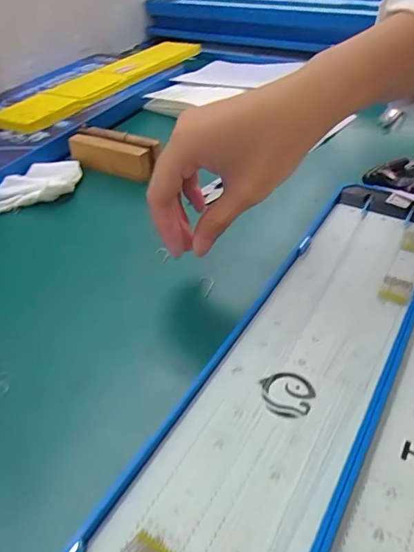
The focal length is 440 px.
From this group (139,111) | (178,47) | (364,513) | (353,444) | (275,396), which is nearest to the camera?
(364,513)

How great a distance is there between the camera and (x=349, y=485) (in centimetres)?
20.7

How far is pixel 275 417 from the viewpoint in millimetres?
236

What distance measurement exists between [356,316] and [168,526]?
16.9cm

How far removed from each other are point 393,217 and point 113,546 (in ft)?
1.017

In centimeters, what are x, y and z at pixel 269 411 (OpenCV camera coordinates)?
(3.3, 7.2, 23.8)

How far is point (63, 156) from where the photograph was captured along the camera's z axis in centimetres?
48.4

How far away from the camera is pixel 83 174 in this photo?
446 millimetres

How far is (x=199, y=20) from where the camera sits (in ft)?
2.550

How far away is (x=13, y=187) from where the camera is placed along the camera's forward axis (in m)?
0.412

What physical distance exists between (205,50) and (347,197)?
50.3cm

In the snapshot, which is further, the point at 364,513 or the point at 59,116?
the point at 59,116

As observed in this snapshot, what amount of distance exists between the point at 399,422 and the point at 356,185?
0.232 m

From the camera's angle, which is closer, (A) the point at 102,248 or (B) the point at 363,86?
(B) the point at 363,86

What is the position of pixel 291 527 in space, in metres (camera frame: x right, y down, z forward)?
(0.037, 0.109, 0.196)

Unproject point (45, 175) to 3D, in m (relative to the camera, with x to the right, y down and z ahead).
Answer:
(-0.163, -0.101, 0.441)

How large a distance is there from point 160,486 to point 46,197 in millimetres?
296

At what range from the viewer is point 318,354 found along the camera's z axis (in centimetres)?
26.7

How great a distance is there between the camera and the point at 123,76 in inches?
23.27

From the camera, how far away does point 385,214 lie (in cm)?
37.2

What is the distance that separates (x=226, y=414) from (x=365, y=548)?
84 mm

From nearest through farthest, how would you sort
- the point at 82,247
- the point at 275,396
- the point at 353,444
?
the point at 353,444
the point at 275,396
the point at 82,247

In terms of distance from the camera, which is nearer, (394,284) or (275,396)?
(275,396)
